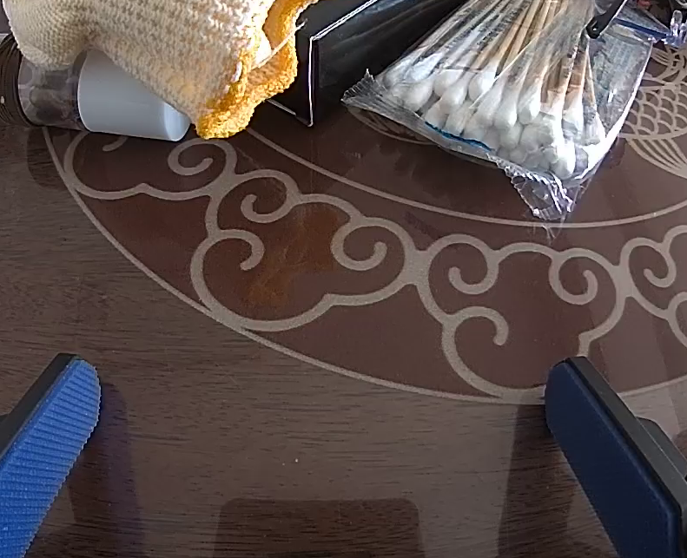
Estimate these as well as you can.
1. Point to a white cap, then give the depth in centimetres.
(128, 101), 13 cm
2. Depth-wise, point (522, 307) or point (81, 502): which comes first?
Point (81, 502).
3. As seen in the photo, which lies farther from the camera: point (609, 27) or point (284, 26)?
Point (609, 27).
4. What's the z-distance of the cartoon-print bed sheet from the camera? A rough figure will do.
Not in frame.
